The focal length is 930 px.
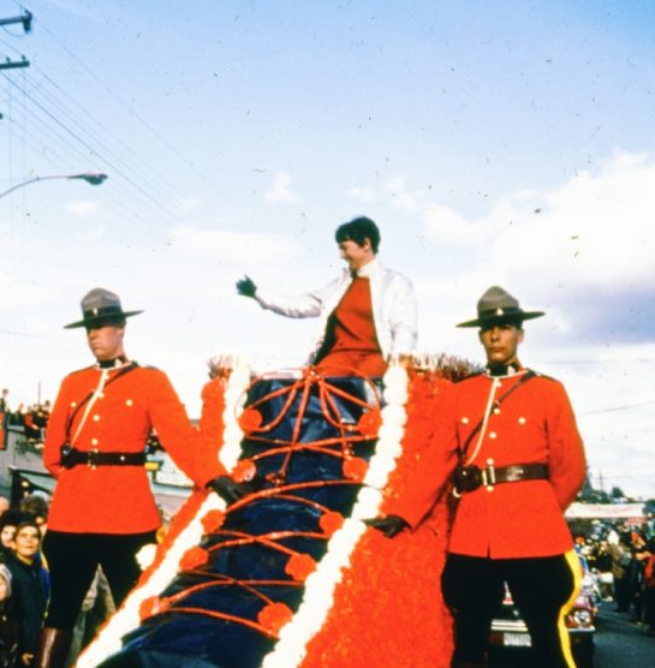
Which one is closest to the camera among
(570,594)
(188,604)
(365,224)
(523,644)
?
(188,604)

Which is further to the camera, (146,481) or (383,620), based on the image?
(146,481)

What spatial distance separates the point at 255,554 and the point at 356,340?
1.90 metres

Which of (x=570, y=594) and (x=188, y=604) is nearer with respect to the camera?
(x=188, y=604)

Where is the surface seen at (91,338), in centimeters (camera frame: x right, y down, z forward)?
(-115, 2, 453)

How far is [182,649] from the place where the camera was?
114 inches

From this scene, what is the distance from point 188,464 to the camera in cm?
416

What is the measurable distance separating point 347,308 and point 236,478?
1.60 m

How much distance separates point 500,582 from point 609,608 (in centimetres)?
2447

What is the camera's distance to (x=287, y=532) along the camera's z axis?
356 centimetres

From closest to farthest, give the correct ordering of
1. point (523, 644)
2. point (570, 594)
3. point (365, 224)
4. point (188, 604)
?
point (188, 604)
point (570, 594)
point (365, 224)
point (523, 644)

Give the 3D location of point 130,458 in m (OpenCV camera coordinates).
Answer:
(-0.93, 0.59, 4.41)

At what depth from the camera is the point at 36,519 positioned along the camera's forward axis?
23.1 ft

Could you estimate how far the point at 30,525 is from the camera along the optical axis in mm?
6711

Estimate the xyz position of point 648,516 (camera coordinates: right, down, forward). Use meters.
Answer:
(9.23, 5.24, 26.98)

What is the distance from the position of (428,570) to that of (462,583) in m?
0.15

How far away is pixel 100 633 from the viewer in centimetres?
341

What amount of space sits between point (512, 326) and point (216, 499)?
1531 millimetres

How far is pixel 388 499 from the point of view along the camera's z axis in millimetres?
3827

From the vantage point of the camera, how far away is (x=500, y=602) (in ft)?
13.1

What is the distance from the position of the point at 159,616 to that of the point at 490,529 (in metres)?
1.45

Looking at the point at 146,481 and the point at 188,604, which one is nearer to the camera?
the point at 188,604

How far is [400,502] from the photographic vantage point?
12.6ft
